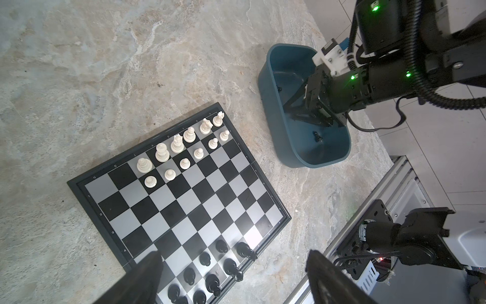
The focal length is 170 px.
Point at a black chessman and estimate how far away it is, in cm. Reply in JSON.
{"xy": [243, 249], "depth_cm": 27.8}
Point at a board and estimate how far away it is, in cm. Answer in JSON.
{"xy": [220, 201], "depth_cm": 28.4}
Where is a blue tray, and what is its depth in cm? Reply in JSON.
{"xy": [289, 65], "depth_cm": 41.2}
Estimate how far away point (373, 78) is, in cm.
23.9
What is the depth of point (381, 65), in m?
0.23
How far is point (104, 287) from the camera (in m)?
0.23
